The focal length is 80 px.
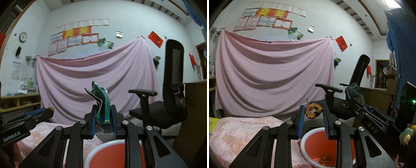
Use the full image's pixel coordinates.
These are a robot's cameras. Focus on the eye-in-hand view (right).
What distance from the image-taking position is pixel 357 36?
1.920 metres

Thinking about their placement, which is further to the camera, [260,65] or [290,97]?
[290,97]

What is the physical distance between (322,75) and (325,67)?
154 millimetres

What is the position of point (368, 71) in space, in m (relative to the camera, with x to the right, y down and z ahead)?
(2.015, -0.553, 2.323)

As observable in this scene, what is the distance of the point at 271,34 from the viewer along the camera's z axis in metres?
0.799

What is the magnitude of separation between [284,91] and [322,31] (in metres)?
1.227

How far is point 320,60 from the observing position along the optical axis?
1.201m

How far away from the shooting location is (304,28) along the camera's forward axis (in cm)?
102.4

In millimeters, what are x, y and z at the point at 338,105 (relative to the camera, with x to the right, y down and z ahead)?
(254, 180, 755)

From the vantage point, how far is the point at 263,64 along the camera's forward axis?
0.804 meters

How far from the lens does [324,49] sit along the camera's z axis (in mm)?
1227

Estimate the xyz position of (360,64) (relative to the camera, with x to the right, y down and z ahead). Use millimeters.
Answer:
(350, -167, 497)

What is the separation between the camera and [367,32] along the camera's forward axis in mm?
2420

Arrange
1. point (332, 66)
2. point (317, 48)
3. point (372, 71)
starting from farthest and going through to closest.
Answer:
point (372, 71) > point (332, 66) > point (317, 48)

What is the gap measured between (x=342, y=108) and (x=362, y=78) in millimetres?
2164

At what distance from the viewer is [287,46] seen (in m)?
0.908

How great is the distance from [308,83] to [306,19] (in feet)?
3.703

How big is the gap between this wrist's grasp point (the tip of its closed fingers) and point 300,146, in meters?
0.246

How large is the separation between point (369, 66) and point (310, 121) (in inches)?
106.27

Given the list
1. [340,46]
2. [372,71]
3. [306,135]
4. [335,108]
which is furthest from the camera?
[372,71]

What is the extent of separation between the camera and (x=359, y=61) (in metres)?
0.490

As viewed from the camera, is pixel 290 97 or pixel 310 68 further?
pixel 310 68

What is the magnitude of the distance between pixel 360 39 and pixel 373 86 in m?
2.348

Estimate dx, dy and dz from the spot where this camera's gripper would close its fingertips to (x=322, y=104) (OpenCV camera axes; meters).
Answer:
(0.091, 0.127, 0.608)

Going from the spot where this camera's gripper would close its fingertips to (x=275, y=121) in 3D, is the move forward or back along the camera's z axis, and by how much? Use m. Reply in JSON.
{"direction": "forward", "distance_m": 0.201}

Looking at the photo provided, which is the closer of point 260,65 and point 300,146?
point 300,146

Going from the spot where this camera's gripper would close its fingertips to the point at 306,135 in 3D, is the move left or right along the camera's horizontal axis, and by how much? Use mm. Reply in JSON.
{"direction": "left", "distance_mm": 29}
